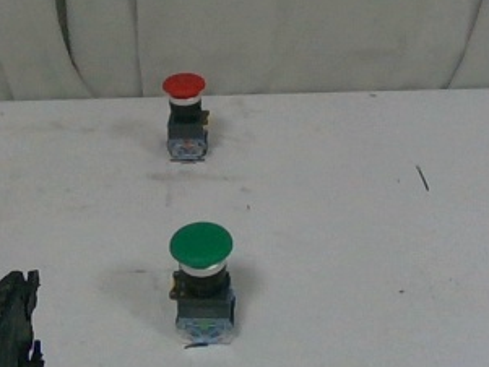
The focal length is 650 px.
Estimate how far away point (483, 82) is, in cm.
69.1
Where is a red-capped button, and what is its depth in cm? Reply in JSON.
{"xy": [182, 85], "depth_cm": 56.8}
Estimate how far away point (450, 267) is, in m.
0.469
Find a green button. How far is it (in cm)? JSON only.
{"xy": [202, 244], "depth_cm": 38.4}
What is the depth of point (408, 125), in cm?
64.1
